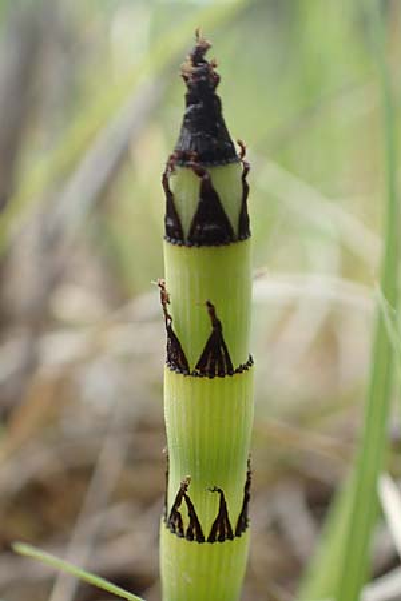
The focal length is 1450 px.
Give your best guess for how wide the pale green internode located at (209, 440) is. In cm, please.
That'd be about 0.6 cm.
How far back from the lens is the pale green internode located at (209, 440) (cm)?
Somewhere near 10.1 cm.
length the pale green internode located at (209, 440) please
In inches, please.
Roughly 0.4 in at its longest.
